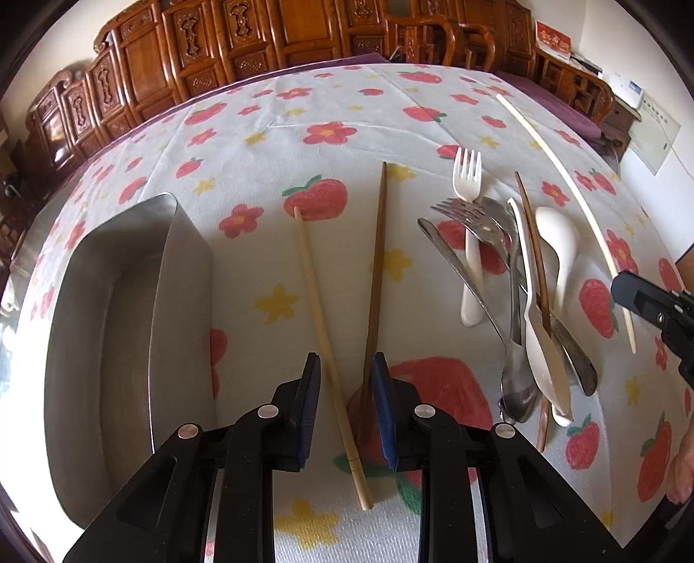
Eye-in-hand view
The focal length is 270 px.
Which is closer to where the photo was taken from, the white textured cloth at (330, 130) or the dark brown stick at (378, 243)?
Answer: The dark brown stick
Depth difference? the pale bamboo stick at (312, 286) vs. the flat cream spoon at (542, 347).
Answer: 5.3 cm
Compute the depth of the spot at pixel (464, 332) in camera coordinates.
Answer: 13.8 cm
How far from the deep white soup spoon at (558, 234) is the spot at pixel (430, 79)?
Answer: 38.8 cm
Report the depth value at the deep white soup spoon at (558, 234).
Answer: 14.1 cm
